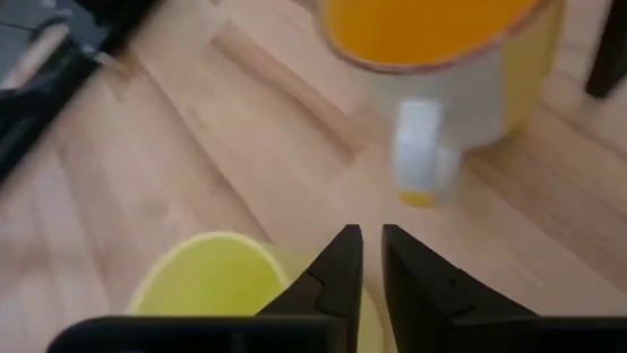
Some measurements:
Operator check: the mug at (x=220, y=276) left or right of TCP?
Left
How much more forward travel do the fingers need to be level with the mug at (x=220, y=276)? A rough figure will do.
~0.04 meters
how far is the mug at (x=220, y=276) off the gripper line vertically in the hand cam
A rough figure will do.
0.05 meters down
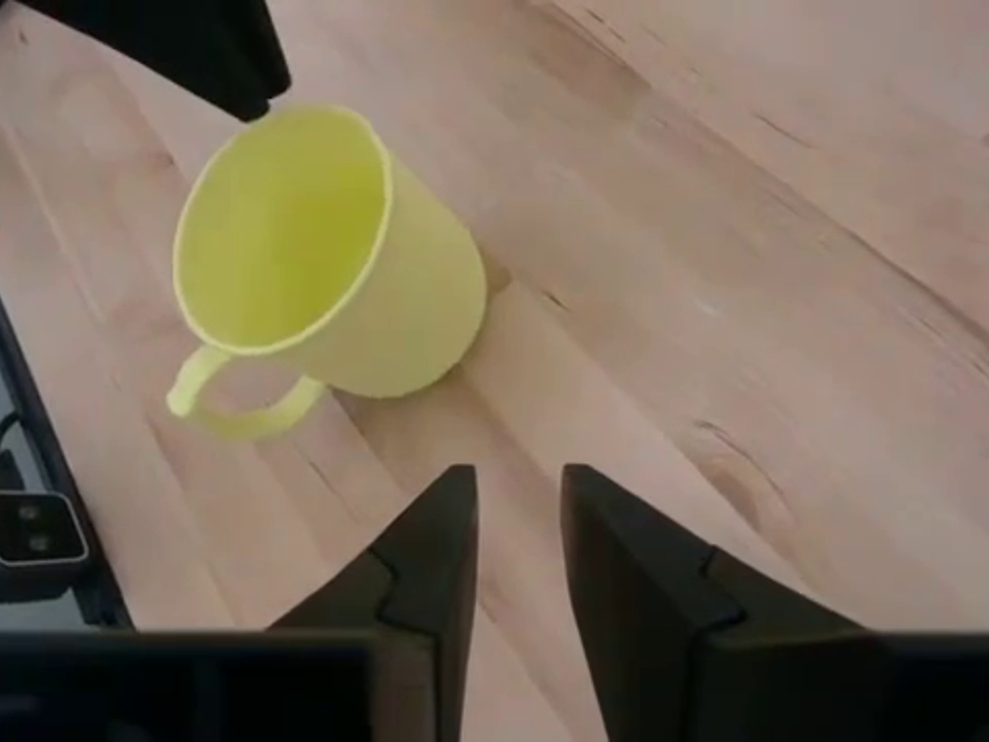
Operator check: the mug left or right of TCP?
Left
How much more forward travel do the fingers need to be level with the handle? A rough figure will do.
~0.14 meters
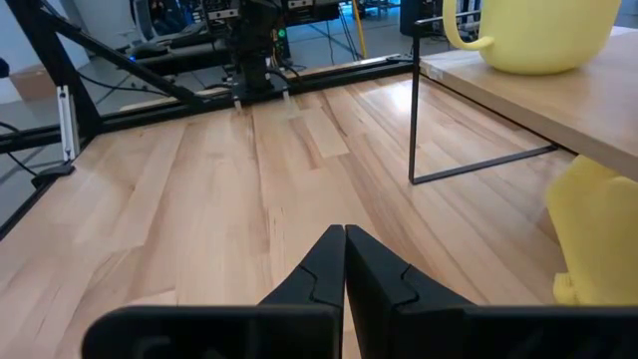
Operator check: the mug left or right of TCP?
Right
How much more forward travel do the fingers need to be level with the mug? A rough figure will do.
~0.14 meters
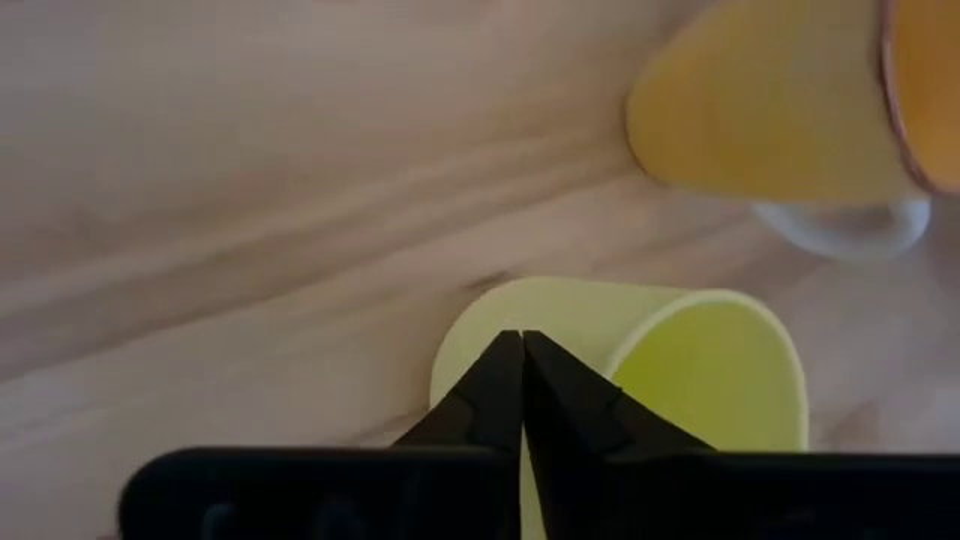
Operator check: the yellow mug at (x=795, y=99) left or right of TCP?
Right
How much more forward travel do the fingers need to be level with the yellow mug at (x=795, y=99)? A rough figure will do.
~0.05 meters
